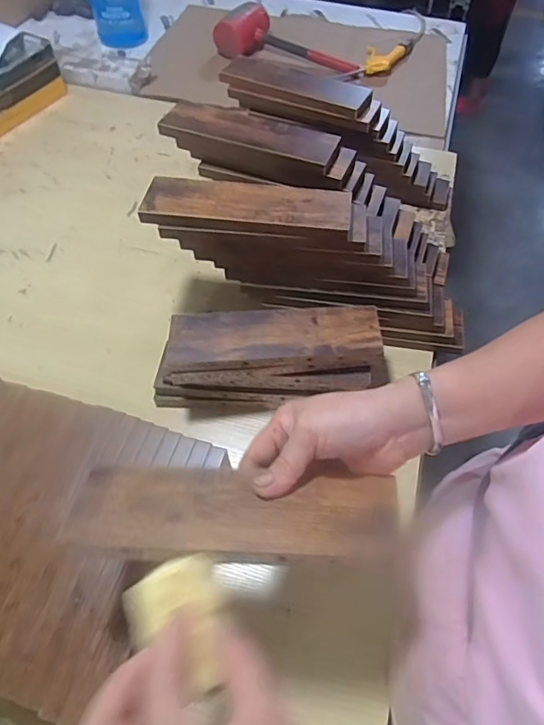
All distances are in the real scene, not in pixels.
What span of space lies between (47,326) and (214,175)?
0.279 metres

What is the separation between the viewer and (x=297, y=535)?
334 mm

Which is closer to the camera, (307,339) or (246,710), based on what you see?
(246,710)

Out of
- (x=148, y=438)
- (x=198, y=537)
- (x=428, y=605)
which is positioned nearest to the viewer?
(x=198, y=537)

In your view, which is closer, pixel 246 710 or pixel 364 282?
pixel 246 710

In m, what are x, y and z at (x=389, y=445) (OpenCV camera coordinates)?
(0.084, 0.056, 0.352)

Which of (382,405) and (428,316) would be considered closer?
(382,405)

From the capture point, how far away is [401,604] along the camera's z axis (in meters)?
0.414

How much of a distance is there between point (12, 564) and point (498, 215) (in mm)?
2076

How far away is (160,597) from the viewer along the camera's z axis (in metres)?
0.312

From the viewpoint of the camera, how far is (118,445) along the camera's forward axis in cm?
50.1

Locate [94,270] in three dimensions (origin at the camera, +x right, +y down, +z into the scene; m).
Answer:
(-0.237, -0.131, 0.704)

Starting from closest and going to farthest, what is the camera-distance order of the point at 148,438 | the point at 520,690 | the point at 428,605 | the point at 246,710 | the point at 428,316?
1. the point at 520,690
2. the point at 246,710
3. the point at 428,605
4. the point at 148,438
5. the point at 428,316

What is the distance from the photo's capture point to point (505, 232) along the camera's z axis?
1.917 metres

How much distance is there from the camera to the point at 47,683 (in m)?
0.409

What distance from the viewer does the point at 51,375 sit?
61.2 centimetres

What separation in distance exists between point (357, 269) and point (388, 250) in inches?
1.59

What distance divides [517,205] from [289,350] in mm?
1981

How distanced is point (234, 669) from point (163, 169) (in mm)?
738

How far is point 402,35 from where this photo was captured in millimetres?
1151

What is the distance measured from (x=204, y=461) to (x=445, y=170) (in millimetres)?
634

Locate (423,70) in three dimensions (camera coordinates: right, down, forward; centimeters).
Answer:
(33.5, -65.0, 101.3)

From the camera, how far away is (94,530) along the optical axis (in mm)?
342
